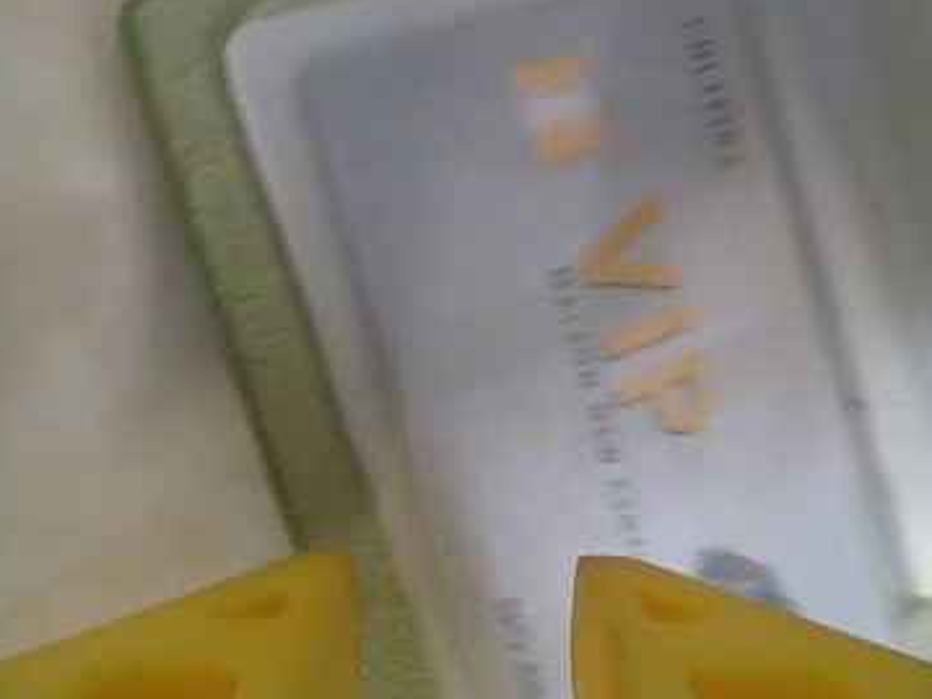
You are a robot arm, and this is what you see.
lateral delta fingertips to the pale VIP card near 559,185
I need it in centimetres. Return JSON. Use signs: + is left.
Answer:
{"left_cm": -1.0}
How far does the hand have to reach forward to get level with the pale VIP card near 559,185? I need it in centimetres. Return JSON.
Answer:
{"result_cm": 3.4}
